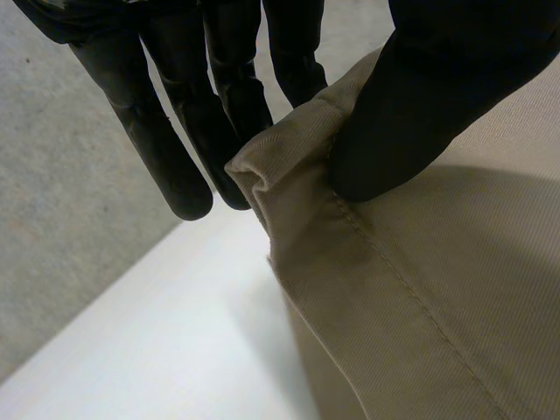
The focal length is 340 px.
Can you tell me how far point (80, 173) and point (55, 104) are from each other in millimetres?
104

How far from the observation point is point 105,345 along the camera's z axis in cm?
40.7

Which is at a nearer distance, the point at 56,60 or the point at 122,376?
the point at 122,376

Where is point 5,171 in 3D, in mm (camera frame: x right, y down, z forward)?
(-391, -58, 483)

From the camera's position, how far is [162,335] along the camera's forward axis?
13.74 inches

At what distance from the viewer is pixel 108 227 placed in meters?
0.56

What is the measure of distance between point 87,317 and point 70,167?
9.05 inches

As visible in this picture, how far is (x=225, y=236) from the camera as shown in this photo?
1.489ft

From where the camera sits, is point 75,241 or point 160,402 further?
point 75,241

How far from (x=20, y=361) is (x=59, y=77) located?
1.440ft

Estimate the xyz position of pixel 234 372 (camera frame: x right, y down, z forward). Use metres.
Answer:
(-0.034, 0.118, 0.253)

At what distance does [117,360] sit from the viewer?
1.187ft

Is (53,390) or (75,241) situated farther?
(75,241)

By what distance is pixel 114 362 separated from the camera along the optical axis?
1.192ft

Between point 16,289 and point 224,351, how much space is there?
42.6cm

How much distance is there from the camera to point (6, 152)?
0.48 m

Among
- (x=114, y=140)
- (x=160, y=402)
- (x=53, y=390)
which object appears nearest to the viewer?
(x=160, y=402)

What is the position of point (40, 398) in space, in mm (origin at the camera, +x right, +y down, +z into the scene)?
(-283, 219, 402)

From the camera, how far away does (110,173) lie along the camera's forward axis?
54.3 cm

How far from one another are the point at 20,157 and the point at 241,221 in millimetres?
333

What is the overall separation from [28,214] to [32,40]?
24.5cm

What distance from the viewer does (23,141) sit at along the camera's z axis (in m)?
0.49

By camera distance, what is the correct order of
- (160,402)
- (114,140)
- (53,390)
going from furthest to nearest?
1. (114,140)
2. (53,390)
3. (160,402)
